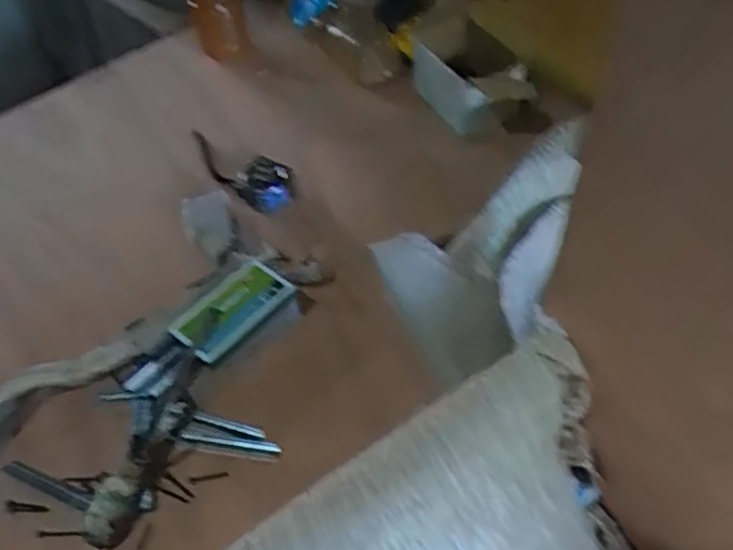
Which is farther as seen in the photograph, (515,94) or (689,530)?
(515,94)

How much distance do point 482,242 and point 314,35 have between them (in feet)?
1.608

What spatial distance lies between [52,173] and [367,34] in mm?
551

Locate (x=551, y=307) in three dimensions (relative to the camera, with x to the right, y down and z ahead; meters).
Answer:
(0.121, 0.021, 0.454)

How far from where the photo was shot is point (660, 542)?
1.504ft

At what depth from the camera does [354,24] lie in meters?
1.057

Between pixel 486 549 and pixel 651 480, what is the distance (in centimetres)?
11.9

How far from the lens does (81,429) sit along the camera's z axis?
2.274ft

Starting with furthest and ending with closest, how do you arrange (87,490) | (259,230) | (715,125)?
(259,230), (87,490), (715,125)

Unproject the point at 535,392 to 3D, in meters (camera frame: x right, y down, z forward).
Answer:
(0.110, 0.076, 0.452)

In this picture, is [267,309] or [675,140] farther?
[267,309]

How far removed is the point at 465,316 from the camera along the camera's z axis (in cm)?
69.2

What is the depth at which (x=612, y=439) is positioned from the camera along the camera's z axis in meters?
0.462

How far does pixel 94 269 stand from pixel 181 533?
0.400 meters

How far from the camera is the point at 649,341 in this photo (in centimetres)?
40.0

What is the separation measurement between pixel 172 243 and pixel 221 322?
211 mm

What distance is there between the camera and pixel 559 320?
45.3cm

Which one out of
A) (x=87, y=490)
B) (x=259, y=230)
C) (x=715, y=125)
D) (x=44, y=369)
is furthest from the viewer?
(x=259, y=230)

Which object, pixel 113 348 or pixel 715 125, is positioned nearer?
pixel 715 125

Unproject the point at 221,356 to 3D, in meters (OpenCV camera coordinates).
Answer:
(-0.141, 0.079, 0.672)

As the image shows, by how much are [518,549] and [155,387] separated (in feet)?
1.318

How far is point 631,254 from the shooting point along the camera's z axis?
1.238 feet

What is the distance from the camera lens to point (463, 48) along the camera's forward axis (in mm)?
918
